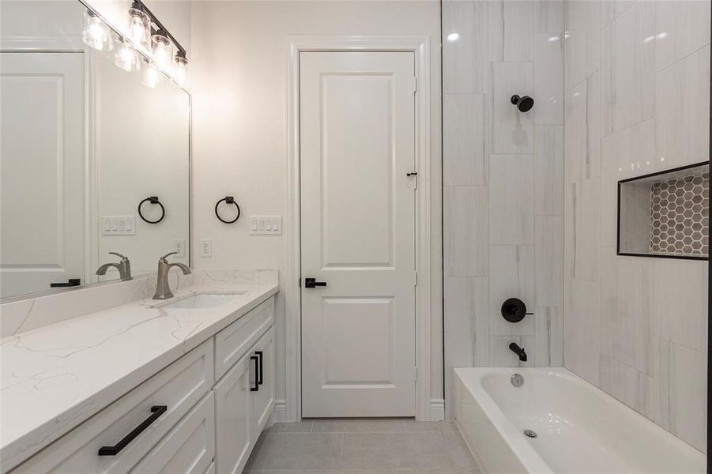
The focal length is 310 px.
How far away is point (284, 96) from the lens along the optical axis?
2021 mm

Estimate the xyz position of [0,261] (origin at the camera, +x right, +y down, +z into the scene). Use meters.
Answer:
(-1.12, 0.08, 0.99)

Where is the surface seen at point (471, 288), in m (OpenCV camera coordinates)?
(0.74, 0.33, 2.01)

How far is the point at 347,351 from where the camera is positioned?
80.4 inches

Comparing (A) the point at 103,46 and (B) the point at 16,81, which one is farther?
(A) the point at 103,46

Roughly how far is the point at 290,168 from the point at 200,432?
1.47m

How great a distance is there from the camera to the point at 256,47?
2031mm

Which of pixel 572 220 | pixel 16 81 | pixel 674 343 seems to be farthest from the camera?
pixel 572 220

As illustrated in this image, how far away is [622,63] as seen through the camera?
1.55 metres

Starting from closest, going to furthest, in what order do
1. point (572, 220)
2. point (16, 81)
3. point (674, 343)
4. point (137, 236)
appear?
1. point (16, 81)
2. point (674, 343)
3. point (137, 236)
4. point (572, 220)

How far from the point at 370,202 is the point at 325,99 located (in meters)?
0.73

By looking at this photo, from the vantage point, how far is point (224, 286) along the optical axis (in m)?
1.98

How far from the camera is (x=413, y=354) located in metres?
2.04

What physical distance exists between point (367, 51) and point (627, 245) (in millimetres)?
1844

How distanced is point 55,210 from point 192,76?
1.31m

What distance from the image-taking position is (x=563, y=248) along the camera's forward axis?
2.00 meters

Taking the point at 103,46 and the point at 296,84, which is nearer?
the point at 103,46

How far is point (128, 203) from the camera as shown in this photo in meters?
1.55

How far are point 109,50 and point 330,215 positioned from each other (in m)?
1.33

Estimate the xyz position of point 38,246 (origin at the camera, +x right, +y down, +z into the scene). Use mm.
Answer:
(-1109, 32, 1094)

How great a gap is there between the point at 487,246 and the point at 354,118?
3.89 feet

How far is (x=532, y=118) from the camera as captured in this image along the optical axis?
1.99 meters
